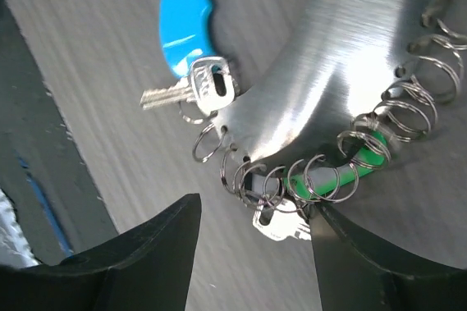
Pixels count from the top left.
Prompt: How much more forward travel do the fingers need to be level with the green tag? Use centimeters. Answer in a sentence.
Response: Only counting the approach direction, the green tag is forward of the fingertip plane by 0.8 centimetres.

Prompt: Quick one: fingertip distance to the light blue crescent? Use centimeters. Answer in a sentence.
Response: The light blue crescent sits 9.6 centimetres from the gripper's fingertips.

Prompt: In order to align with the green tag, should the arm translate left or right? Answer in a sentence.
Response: The lateral correction needed for the green tag is to the right.

